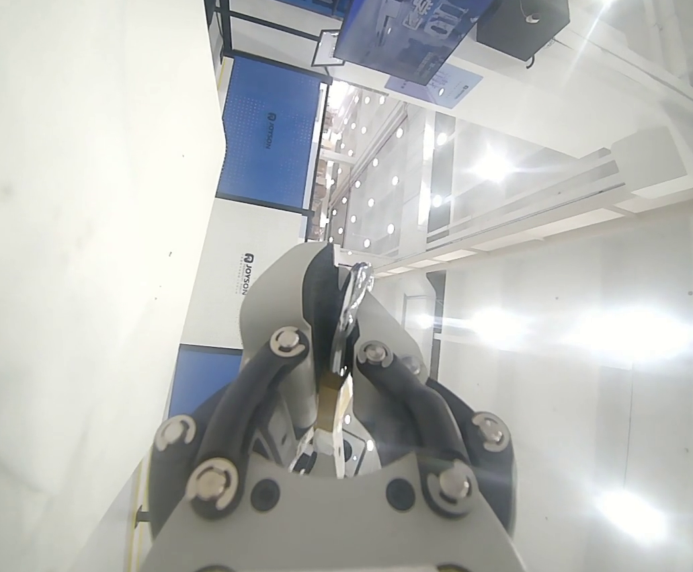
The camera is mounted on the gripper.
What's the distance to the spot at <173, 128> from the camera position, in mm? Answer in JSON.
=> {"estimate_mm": 329}
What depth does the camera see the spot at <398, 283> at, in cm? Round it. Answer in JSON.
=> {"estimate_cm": 631}
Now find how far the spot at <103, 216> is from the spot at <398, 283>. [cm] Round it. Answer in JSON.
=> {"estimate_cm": 620}
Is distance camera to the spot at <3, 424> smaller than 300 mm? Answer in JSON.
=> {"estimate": true}
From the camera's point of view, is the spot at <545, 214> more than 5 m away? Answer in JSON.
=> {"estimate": false}
